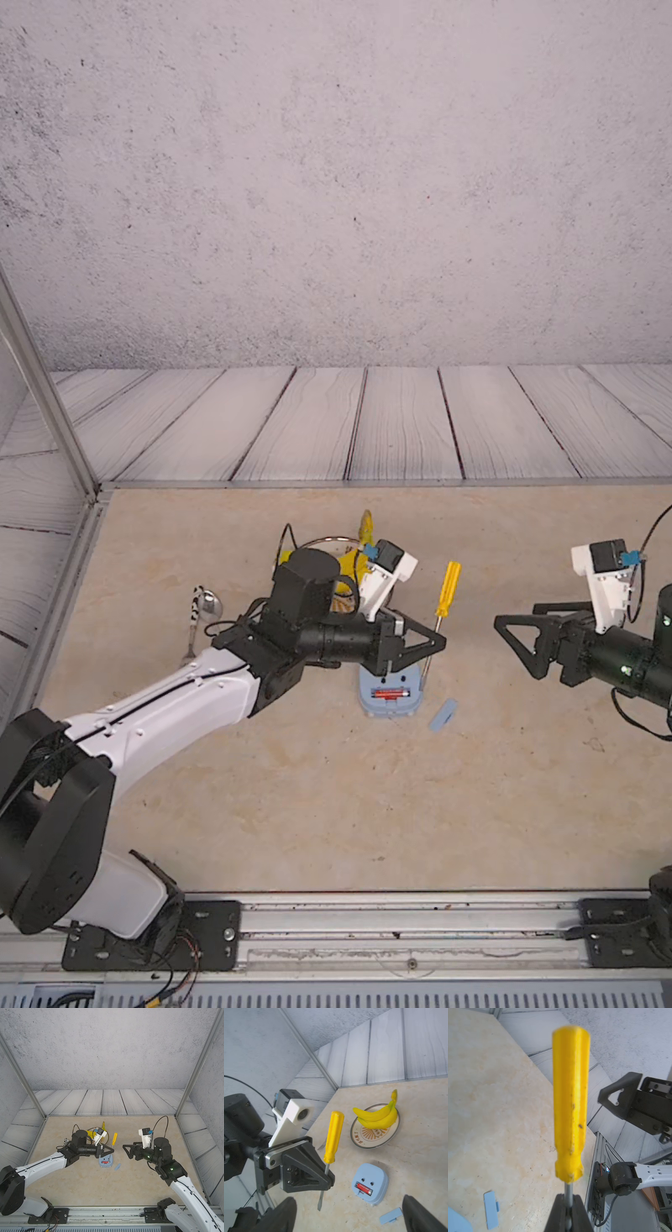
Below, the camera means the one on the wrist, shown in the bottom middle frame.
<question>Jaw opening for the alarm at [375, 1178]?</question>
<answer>9.4 centimetres</answer>
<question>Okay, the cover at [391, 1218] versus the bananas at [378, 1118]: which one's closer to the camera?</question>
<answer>the cover</answer>
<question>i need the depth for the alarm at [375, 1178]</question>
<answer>33.7 centimetres</answer>
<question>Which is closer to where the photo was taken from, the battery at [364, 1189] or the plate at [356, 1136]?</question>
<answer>the battery</answer>
